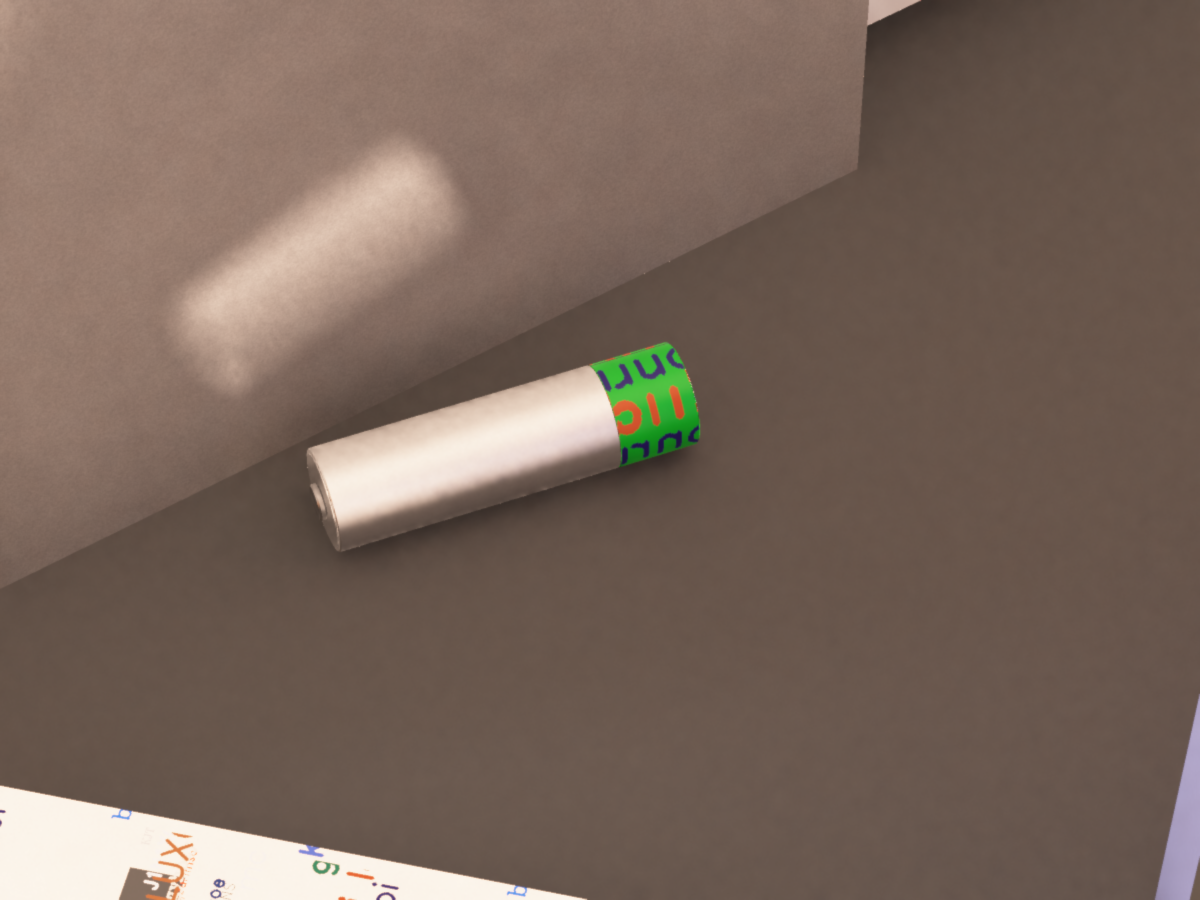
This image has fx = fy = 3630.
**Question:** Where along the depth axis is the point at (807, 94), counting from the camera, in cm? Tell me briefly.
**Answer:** Depth: 64.2 cm.

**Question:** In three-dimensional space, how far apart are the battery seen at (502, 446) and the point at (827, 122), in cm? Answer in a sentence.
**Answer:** They're about 9.3 cm apart.

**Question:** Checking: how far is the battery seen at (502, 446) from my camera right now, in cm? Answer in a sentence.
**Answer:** I'd estimate 60.8 cm.

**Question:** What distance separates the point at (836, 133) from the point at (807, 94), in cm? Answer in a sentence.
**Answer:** That's roughly 1.6 cm.

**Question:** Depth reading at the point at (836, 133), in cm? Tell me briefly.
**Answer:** 65.6 cm or so.

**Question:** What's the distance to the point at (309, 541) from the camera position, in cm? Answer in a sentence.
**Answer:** It's about 61.7 cm away.

